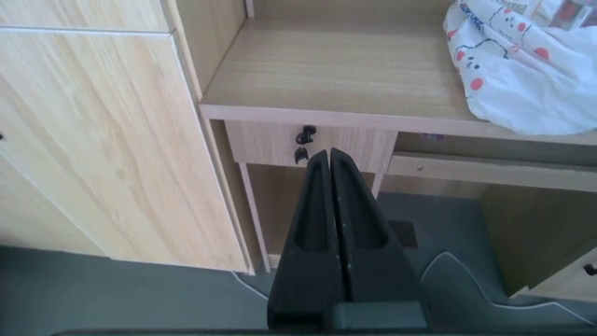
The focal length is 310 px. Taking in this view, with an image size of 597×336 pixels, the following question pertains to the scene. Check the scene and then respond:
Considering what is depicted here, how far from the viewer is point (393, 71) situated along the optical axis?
539mm

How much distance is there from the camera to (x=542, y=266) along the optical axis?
2.903 feet

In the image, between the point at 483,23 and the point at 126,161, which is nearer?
the point at 483,23

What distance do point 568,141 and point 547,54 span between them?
0.510ft

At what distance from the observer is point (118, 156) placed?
0.573 m

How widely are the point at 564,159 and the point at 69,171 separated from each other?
0.951 metres

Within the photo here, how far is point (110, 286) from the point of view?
0.934m

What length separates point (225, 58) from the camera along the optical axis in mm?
563

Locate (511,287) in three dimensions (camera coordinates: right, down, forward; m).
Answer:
(0.707, 0.375, 1.006)

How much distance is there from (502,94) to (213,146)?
46.4 cm

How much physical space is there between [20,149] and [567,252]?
1.294 m

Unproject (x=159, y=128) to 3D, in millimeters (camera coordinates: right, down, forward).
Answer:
(-239, -79, 516)

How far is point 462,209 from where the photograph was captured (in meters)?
1.207

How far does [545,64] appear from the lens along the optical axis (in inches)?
15.45

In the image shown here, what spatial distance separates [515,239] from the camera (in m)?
1.000

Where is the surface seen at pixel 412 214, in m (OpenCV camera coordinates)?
(0.446, 0.155, 1.191)

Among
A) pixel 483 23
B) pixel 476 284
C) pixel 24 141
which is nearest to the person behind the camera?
pixel 483 23

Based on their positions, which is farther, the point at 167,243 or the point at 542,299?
the point at 542,299

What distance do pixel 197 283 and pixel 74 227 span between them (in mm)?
376

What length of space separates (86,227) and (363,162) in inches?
28.53

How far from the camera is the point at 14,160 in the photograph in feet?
1.973

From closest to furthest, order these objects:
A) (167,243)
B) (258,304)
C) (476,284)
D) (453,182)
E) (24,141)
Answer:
(24,141) → (167,243) → (258,304) → (476,284) → (453,182)

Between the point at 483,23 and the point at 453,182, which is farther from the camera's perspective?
the point at 453,182
